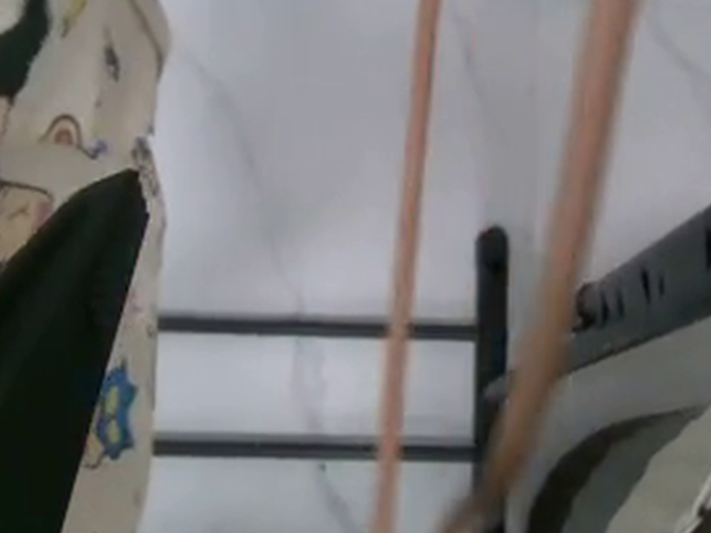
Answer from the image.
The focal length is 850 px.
Find the real distance, not the image one, between the point at x=413, y=174 and the point at x=473, y=66. Use centimetres. Tell me briefly. Answer: The straight-line distance between the point at x=413, y=174 and the point at x=473, y=66 is 17.4 cm.
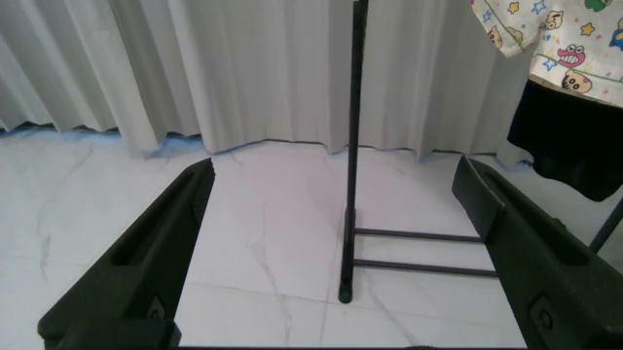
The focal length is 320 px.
Find the real distance, not the image one, between the point at x=310, y=209 and the point at x=292, y=41. Use centimetres. Tell me briefly. Answer: The straight-line distance between the point at x=310, y=209 and the point at x=292, y=41 is 71.0 cm.
